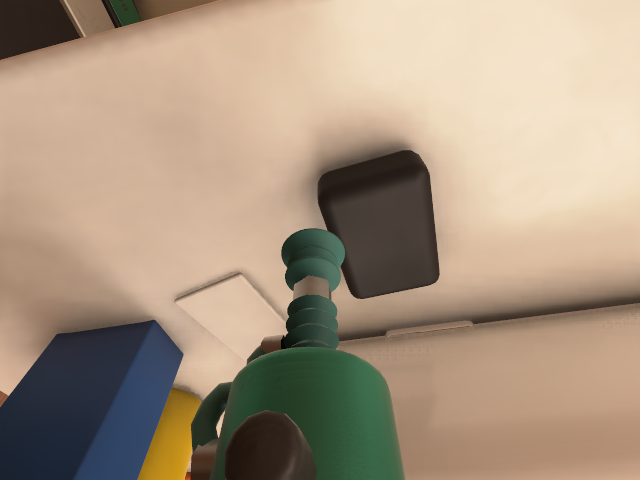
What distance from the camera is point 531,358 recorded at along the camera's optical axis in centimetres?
20.8

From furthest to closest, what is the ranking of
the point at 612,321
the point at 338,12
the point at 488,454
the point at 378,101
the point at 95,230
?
the point at 612,321
the point at 95,230
the point at 488,454
the point at 378,101
the point at 338,12

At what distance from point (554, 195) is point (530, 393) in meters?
0.119

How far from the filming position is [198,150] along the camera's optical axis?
0.165 m

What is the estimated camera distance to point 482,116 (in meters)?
0.155

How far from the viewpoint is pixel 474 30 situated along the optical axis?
5.26 inches

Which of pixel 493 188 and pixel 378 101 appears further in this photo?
pixel 493 188

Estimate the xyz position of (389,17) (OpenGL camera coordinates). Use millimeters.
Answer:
(29, 91, -131)

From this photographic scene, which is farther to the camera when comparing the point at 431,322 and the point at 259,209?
the point at 431,322

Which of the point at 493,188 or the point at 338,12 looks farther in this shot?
the point at 493,188

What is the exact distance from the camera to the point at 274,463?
0.043 m

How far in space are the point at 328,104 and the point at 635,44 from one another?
0.134 metres

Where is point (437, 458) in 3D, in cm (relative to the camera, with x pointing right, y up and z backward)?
(6.5, -12.1, -17.7)

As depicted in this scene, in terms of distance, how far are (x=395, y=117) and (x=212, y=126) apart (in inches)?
3.55

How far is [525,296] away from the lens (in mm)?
234

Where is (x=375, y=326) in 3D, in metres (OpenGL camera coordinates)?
(0.044, -0.069, -0.254)

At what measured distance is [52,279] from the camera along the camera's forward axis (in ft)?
0.724

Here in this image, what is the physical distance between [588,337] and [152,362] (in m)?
0.304

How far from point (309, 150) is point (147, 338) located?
0.183 metres

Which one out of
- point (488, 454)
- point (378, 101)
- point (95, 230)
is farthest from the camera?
point (95, 230)

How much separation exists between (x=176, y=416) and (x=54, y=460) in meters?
0.124

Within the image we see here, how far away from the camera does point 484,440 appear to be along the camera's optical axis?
17.9 cm

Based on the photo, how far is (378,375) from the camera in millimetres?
72
